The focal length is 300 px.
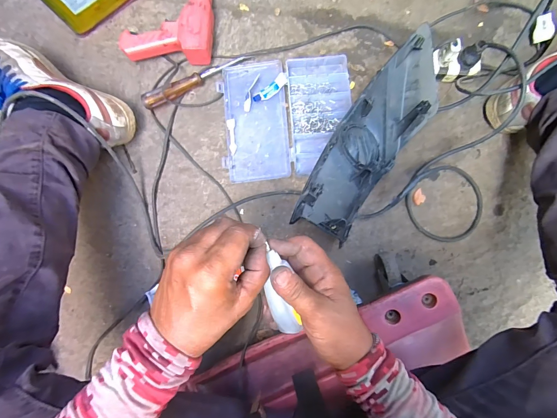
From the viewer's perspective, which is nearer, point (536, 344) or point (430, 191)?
point (536, 344)

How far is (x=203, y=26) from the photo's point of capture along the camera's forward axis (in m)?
0.507

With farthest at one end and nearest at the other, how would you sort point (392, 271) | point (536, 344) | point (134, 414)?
point (392, 271), point (536, 344), point (134, 414)

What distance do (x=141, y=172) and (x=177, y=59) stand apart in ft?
0.723

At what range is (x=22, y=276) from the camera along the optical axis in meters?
0.315

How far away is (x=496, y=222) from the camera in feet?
1.687

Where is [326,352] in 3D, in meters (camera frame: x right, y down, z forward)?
(0.043, 0.131, 0.274)

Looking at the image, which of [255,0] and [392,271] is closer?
[392,271]

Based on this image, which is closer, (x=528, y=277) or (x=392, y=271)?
(x=392, y=271)

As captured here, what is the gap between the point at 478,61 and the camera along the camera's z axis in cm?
51.1

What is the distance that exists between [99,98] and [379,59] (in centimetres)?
48.3

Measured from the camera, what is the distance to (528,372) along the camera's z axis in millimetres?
270

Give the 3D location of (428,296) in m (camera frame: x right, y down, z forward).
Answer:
(0.201, 0.117, 0.405)

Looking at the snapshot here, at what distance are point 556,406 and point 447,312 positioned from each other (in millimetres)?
145

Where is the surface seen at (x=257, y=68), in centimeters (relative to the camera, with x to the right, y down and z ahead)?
(-3.7, -25.3, 53.5)

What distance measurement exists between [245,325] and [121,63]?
52.2cm

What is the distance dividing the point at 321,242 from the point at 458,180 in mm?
263

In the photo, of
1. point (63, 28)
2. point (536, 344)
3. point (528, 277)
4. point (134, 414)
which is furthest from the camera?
point (63, 28)

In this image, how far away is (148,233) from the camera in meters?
0.513

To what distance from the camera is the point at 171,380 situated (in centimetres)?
23.8

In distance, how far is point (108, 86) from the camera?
0.543 m

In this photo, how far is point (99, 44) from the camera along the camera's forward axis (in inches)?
21.89

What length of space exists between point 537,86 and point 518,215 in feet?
0.674
